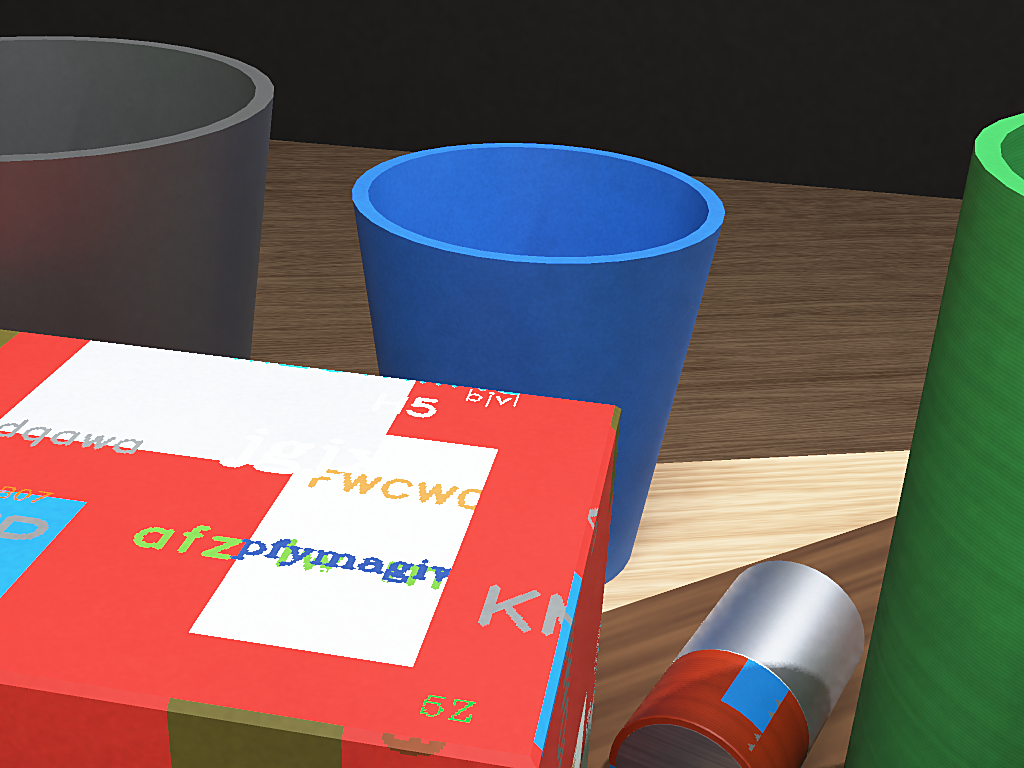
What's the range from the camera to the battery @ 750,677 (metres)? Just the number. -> 0.204
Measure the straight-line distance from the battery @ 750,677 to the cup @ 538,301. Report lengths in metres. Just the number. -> 0.070
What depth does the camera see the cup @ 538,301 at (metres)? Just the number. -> 0.223
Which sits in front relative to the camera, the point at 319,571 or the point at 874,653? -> point at 319,571
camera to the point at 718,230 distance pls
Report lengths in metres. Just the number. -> 0.240
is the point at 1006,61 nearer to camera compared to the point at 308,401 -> no
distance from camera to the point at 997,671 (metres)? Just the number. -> 0.156
